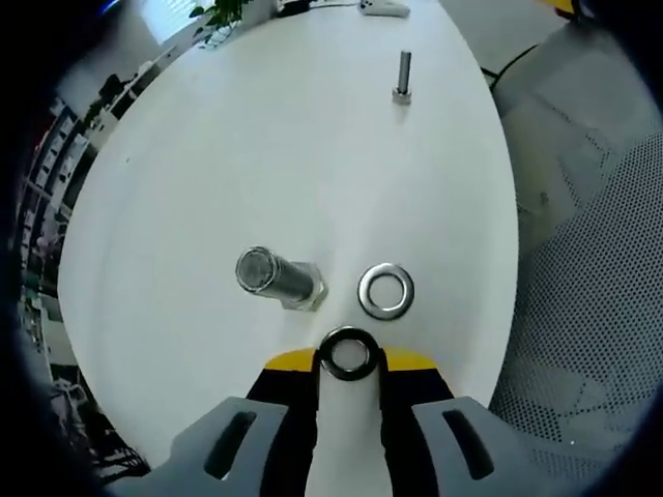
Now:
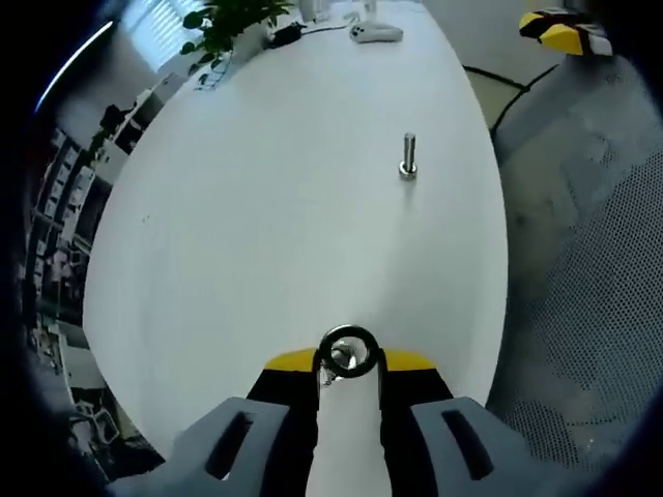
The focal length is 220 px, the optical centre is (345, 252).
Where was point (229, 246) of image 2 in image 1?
[199, 167]
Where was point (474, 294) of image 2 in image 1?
[482, 223]
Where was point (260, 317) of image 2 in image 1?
[214, 237]
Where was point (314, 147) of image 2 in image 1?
[307, 81]
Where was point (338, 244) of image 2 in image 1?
[318, 155]
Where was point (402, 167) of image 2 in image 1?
[396, 89]
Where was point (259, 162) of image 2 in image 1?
[248, 94]
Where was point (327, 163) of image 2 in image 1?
[318, 91]
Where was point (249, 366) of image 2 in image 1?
[192, 300]
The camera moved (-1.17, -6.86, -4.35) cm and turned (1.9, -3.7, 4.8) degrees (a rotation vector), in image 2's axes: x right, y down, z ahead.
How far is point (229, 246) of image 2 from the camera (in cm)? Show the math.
Same point in image 1: (199, 167)
Lens distortion: too large to triangulate
Depth by eye: about 25.0 cm
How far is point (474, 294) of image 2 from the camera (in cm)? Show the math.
Same point in image 1: (482, 223)
Lens distortion: too large to triangulate
Depth by eye: about 18.5 cm
